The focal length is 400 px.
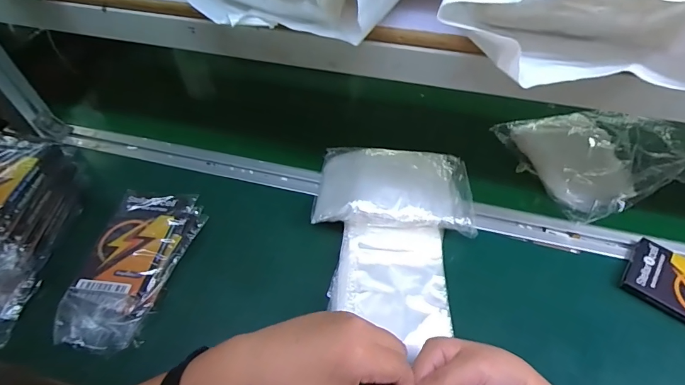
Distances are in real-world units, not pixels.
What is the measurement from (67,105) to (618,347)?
89.2 centimetres

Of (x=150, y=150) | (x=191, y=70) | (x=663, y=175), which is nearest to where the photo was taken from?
(x=663, y=175)

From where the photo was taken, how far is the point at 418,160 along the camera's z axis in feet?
1.724

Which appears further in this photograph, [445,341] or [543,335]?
[543,335]

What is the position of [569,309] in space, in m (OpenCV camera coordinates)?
(0.253, 0.130, 0.442)

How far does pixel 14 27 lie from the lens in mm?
582

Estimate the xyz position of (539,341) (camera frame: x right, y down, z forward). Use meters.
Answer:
(0.208, 0.157, 0.419)

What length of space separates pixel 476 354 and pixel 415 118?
0.719m

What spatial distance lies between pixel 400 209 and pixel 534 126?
0.876 feet

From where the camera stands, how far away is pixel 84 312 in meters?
0.428

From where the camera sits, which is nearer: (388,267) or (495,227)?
(388,267)

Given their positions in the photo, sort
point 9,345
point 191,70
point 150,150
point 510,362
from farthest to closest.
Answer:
point 191,70 > point 150,150 > point 9,345 > point 510,362

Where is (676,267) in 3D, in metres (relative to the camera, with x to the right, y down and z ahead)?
(0.386, 0.086, 0.458)

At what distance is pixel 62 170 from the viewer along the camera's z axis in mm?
477

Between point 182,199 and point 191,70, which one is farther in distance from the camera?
point 191,70

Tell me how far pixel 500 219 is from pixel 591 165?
0.138 metres

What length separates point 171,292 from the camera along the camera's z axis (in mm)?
448

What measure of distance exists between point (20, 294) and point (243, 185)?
0.870 ft

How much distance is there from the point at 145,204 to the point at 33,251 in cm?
12.2

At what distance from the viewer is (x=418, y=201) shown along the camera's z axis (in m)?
0.479

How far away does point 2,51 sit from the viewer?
0.594 m

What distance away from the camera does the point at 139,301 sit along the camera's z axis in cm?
41.8

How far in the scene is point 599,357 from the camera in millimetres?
407
